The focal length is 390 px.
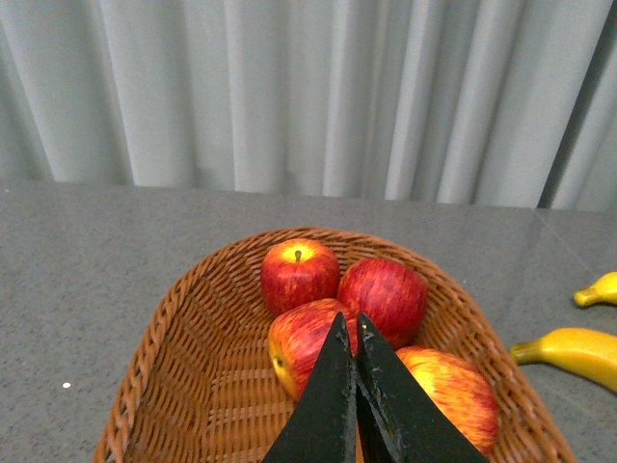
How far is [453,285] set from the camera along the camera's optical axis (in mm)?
312

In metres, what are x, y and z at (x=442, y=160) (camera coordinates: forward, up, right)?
(0.597, 0.119, 0.209)

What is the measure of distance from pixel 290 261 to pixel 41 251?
1.091 ft

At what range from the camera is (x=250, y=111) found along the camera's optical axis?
0.540m

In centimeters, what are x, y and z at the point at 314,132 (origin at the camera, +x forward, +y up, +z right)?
(58.1, 15.8, 1.0)

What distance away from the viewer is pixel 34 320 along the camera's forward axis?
0.351 metres

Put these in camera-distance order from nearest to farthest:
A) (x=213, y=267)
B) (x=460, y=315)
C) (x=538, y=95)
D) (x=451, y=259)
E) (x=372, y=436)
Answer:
1. (x=372, y=436)
2. (x=460, y=315)
3. (x=213, y=267)
4. (x=451, y=259)
5. (x=538, y=95)

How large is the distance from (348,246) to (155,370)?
0.660 ft

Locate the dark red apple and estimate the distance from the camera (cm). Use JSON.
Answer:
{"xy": [384, 296], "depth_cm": 27.6}

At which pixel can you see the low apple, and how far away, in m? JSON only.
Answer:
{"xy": [300, 347], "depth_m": 0.242}

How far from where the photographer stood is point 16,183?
615mm

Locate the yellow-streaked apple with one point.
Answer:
(455, 394)

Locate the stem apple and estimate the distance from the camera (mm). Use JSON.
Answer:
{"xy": [300, 274], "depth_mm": 297}

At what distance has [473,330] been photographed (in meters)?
0.273

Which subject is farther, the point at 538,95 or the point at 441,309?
the point at 538,95

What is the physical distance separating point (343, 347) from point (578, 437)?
29.4 cm

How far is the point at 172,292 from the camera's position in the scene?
0.294 m

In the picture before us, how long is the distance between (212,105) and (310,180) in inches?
7.39

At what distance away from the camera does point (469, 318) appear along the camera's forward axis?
27.8cm

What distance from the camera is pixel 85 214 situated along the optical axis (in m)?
0.530

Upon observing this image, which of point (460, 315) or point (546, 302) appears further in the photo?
point (546, 302)
